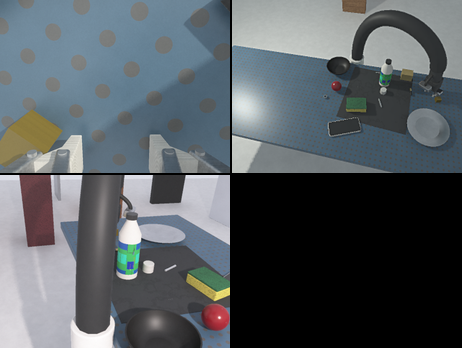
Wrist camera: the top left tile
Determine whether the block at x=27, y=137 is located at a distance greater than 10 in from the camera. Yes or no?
no
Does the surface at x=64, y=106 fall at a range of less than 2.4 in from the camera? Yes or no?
no
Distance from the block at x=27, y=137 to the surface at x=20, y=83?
roughly 1.4 in
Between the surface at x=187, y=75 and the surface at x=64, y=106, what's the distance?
Somewhere around 3.1 in.
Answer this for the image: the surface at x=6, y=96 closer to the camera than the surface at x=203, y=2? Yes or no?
no
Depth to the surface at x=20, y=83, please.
About 4.7 in from the camera.
